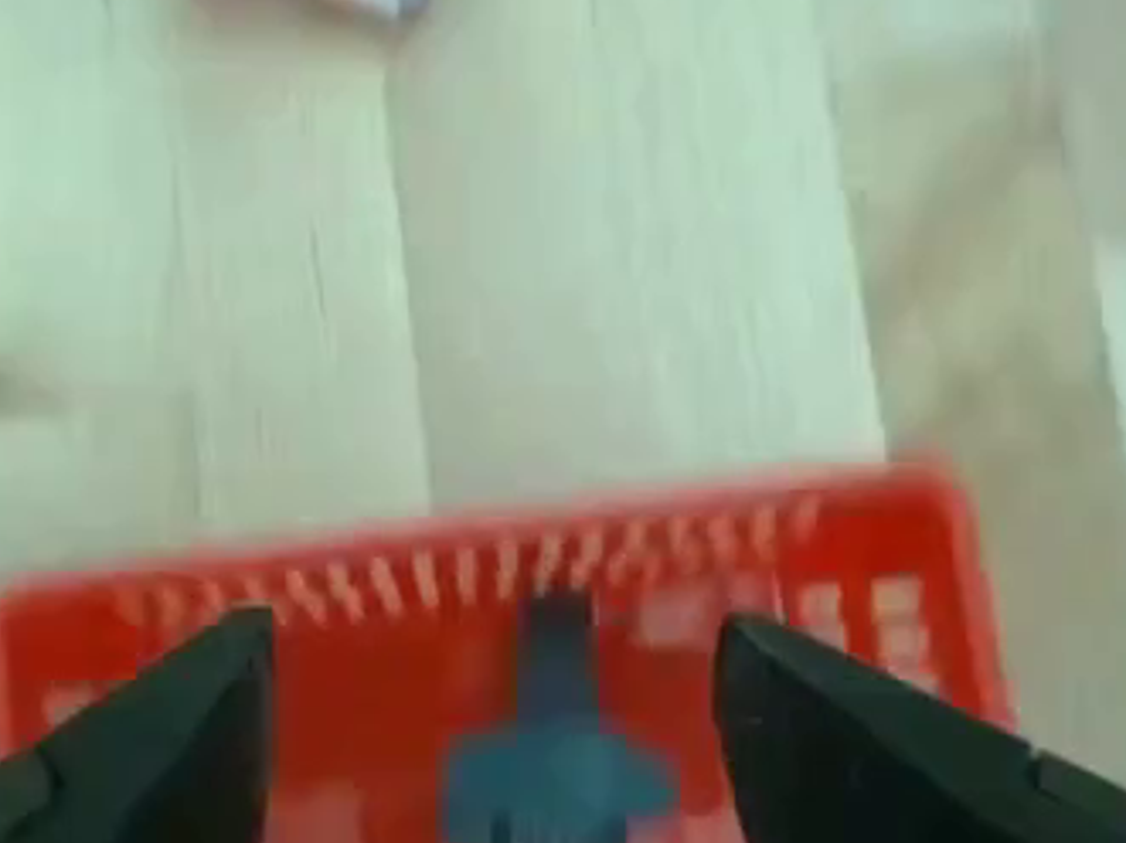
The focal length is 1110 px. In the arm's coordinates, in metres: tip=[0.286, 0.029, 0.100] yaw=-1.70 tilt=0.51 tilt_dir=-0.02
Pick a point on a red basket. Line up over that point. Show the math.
Red basket: pixel (477, 664)
Spot straight below the gripper: (488, 646)
Offset right in the picture ~ -0.002 m
Offset up in the picture ~ -0.003 m
Picture right, in the arm's axes = (cos(yaw), sin(yaw)) = (cos(-1.70), sin(-1.70)) = (-0.129, -0.992)
Picture up, in the arm's axes = (-sin(yaw), cos(yaw)) = (0.992, -0.129)
Move = offset right * picture right + offset up * picture up = -0.002 * (-0.129, -0.992) + (-0.003) * (0.992, -0.129) = (-0.003, 0.002) m
Target = tip + move = (0.286, 0.029) + (-0.003, 0.002) = (0.283, 0.031) m
Length of the move = sqrt((-0.003)**2 + 0.002**2) = 0.004 m
Lined up before moving (within 0.02 m)? 0.004 < 0.02, so yes
